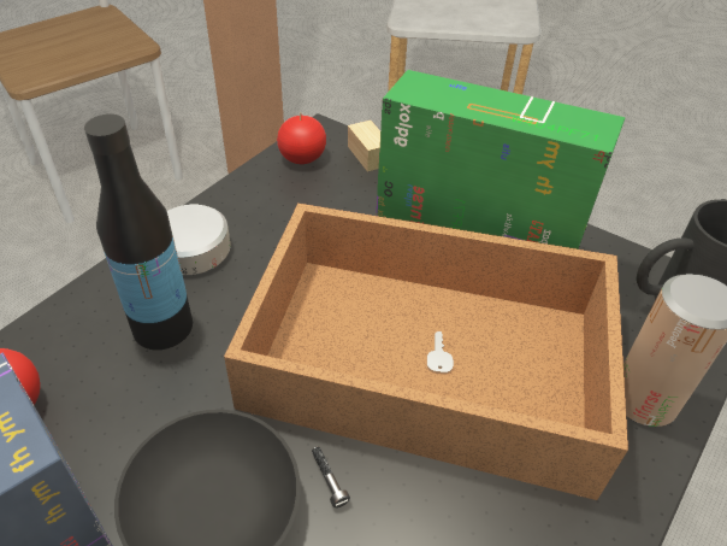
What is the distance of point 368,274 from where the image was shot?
26.75 inches

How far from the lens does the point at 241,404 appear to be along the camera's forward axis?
553mm

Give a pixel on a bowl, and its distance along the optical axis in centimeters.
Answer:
(207,492), 50.2 centimeters

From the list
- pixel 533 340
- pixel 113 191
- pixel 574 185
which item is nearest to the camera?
pixel 113 191

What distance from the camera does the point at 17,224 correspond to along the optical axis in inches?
76.00

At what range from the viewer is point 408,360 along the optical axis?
60.2 centimetres

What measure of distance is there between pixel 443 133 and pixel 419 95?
4.2 cm

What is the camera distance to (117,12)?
1965 millimetres

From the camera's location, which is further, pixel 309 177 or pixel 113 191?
pixel 309 177

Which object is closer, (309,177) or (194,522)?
(194,522)

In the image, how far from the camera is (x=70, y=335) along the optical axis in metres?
0.611

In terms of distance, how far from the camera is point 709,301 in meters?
0.487

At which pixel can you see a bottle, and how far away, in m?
[137, 241], 0.507 m

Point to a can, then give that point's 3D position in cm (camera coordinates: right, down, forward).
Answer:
(678,346), at (22.7, 5.3, 49.6)

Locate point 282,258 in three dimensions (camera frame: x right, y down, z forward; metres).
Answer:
(-0.075, -0.013, 0.589)

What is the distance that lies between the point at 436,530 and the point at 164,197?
175.8 cm

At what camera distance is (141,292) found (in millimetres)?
545

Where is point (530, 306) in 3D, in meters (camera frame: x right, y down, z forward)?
(0.162, 0.033, 0.655)

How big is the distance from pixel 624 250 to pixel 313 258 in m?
0.333

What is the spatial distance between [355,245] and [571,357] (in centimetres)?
22.7
